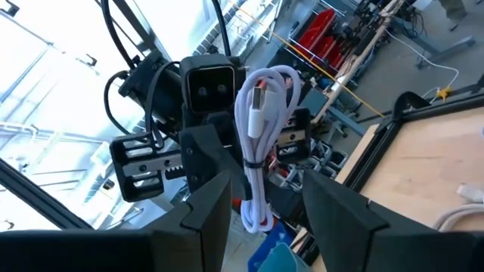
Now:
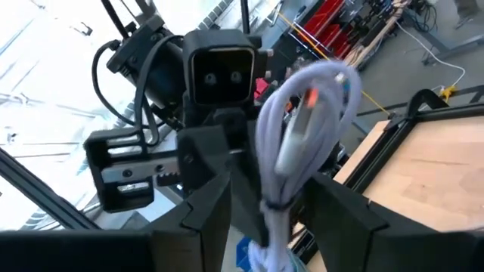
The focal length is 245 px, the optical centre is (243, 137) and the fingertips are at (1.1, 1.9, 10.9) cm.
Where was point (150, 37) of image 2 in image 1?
[151, 66]
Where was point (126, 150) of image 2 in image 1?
[139, 152]
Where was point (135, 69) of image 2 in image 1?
[141, 92]
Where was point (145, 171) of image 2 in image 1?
[156, 165]
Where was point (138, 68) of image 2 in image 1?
[145, 90]
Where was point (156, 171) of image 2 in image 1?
[164, 166]
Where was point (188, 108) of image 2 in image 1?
[187, 115]
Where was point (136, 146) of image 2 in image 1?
[147, 148]
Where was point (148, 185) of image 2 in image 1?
[158, 180]
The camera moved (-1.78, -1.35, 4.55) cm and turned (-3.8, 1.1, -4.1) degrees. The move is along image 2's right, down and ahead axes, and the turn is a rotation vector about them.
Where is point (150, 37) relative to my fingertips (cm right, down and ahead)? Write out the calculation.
Match in image 1: (151, 66)
Lens distortion: small
Without the rotation = (151, 66) rotated by (3.8, -1.1, 4.1) degrees = (150, 41)
Shift in y = 41 - 37 = 4 px, too small to triangulate
Depth by eye: about 21.0 cm
Right of the camera: about -8.1 cm
Down from the camera: about -8.7 cm
Offset = (right, down, depth) - fingertips = (-8.1, -8.7, 21.0) - (1.1, 1.9, 10.9) = (-9.2, -10.6, 10.1) cm
Would the fingertips close on that exact spot? no
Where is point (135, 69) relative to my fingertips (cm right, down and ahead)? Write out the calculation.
Match in image 1: (141, 92)
Lens distortion: small
Without the rotation = (141, 92) rotated by (3.8, -1.1, 4.1) degrees = (138, 67)
Shift in x = 138 - 135 = 3 px, too small to triangulate
Depth by eye: about 21.3 cm
Right of the camera = (x - centre x) * depth / focal length = (135 - 243) * 21.3 / 245 = -9.4 cm
Down from the camera = (y - centre y) * depth / focal length = (69 - 137) * 21.3 / 245 = -5.9 cm
Offset = (right, down, depth) - fingertips = (-9.4, -5.9, 21.3) - (1.1, 1.9, 10.9) = (-10.5, -7.8, 10.4) cm
Would the fingertips close on that exact spot? no
